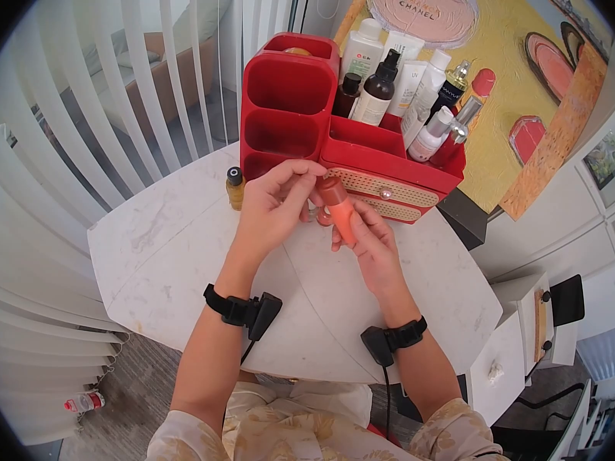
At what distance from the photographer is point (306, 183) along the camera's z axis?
0.273 metres

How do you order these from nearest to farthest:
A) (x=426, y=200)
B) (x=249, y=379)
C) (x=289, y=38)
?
(x=289, y=38) < (x=426, y=200) < (x=249, y=379)

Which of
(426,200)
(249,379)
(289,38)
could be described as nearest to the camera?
(289,38)

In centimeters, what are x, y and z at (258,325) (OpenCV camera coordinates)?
(-6.8, 13.2, 30.4)

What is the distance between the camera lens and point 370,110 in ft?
0.922

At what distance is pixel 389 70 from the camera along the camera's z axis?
0.228 m

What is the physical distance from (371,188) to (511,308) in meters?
0.951

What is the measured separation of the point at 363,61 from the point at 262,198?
0.808 feet

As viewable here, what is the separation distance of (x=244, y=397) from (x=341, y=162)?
503mm

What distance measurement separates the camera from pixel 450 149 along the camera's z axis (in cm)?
32.4

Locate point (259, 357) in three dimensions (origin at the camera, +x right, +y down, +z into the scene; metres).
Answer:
(-0.075, 0.196, 0.322)

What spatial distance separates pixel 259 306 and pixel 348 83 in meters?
0.322

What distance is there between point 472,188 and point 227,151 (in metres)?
0.771

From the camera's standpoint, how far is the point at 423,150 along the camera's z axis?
0.314m

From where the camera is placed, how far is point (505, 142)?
21.17 inches

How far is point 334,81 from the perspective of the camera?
256mm

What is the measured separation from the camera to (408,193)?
0.342 metres

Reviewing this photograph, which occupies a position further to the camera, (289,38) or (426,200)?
(426,200)

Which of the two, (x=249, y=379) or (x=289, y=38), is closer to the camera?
(x=289, y=38)

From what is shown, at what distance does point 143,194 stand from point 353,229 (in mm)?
409

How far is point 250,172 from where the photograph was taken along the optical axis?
37.7 cm

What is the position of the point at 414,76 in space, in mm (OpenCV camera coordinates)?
(154, -224, 262)
